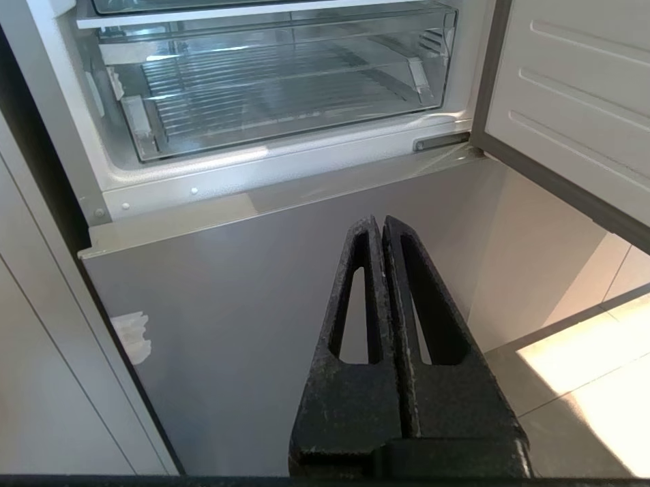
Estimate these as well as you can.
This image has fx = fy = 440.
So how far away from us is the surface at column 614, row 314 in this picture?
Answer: 1.373 meters
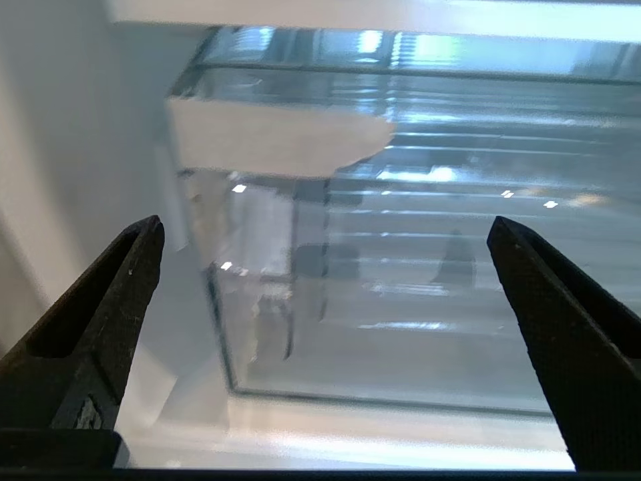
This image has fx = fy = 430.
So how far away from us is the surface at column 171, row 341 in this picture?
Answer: 0.169 meters
